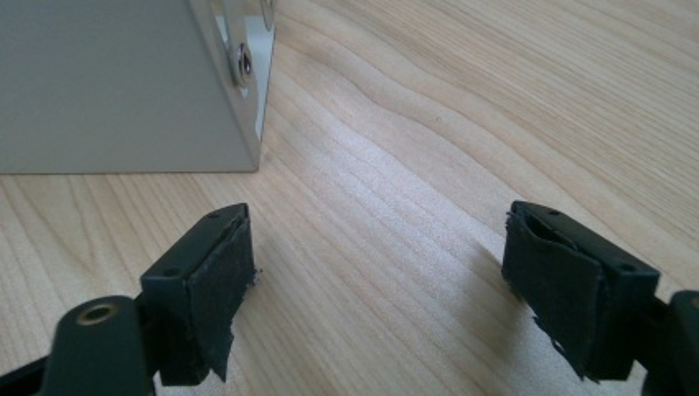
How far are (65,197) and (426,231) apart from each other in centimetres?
11.7

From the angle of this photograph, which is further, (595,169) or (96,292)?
(595,169)

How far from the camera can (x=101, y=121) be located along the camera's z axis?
0.098 meters

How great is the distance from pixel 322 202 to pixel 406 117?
46 millimetres

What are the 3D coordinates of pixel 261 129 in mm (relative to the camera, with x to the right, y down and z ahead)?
(-31, -25, 127)

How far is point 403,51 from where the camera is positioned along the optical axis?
0.151 metres

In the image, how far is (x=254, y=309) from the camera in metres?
0.099

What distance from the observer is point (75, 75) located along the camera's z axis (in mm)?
84

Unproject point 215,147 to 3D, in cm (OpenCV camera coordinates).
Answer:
(-4.0, -1.6, 10.8)

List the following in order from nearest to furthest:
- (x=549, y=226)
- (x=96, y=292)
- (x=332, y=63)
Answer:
(x=549, y=226), (x=96, y=292), (x=332, y=63)

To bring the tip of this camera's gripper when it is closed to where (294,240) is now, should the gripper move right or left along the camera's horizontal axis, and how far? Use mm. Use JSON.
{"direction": "left", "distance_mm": 25}

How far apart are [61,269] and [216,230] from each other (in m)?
0.065

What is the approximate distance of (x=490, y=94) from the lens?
0.139 meters

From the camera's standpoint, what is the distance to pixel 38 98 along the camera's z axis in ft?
0.296

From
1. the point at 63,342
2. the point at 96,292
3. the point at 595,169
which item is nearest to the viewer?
the point at 63,342

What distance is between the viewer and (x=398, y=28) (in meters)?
0.158

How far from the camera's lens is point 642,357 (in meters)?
0.062

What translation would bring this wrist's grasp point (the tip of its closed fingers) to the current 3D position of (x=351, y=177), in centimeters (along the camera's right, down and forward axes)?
(-0.8, -1.5, 0.7)

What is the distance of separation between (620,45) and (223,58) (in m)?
0.167

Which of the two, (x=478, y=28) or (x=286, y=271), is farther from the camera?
(x=478, y=28)

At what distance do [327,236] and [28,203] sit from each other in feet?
0.319

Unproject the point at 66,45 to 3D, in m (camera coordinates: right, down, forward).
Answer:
(-0.061, -0.033, 0.077)

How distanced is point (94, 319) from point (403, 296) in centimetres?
7.1

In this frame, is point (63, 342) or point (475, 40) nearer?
point (63, 342)

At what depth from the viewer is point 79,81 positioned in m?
0.086

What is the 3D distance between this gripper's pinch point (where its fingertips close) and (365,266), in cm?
1.4

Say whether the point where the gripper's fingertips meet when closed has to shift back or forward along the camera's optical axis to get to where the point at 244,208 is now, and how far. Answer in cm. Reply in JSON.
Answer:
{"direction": "back", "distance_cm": 2.5}
